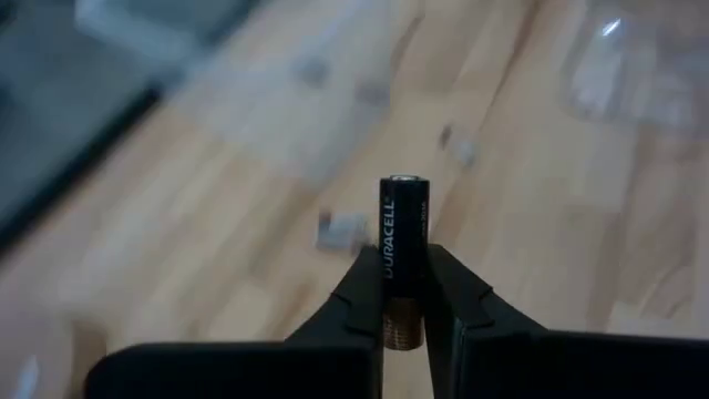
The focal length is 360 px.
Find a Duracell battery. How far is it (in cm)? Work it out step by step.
Position in the image: (402, 188)
Opposite edges: (399, 349), (405, 175)
Size in pixels = √((405 − 399)² + (349 − 175)²) = 174 px
Physical size ≈ 4.6 cm
Distance = focal length × physical size ÷ size in pixels = 360 × 4.6 ÷ 174 = 9.5 cm
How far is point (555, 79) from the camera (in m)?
0.390
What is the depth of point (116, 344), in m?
0.298
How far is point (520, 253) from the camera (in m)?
0.292
